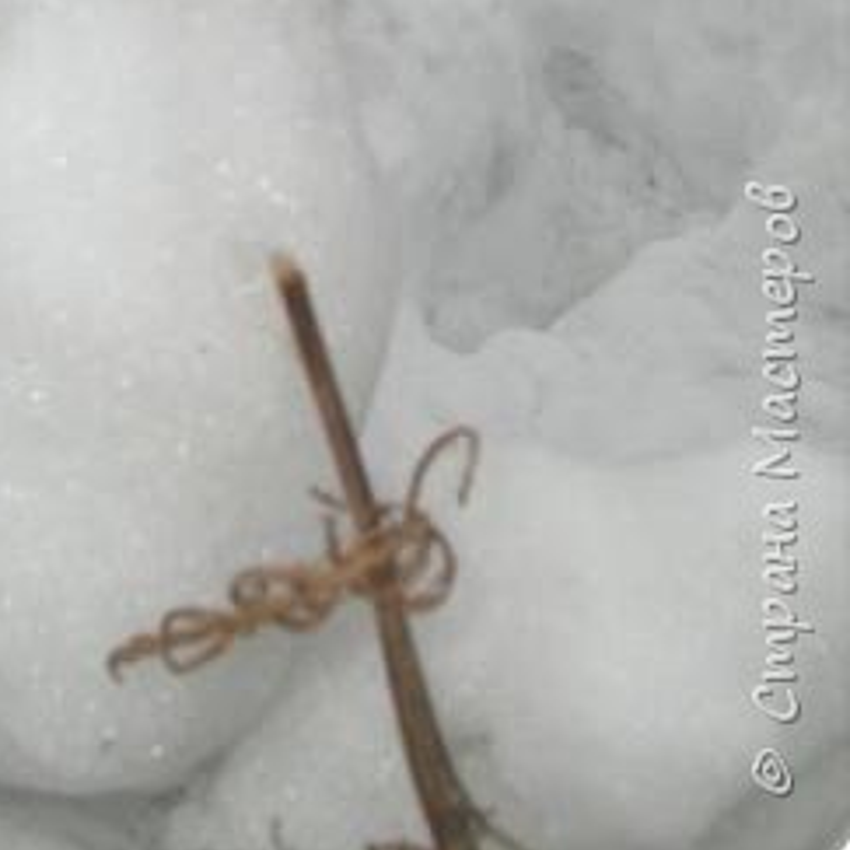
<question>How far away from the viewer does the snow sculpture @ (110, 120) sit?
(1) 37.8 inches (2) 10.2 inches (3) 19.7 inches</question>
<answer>1</answer>
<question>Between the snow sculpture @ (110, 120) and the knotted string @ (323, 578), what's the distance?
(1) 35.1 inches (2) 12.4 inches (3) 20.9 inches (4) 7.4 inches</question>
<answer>4</answer>
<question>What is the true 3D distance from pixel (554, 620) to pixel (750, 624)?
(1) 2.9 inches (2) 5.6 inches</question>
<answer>1</answer>
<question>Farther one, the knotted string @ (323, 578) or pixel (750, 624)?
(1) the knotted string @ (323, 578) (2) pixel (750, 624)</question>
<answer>2</answer>
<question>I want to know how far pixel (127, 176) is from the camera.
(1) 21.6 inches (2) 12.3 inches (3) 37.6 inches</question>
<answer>3</answer>
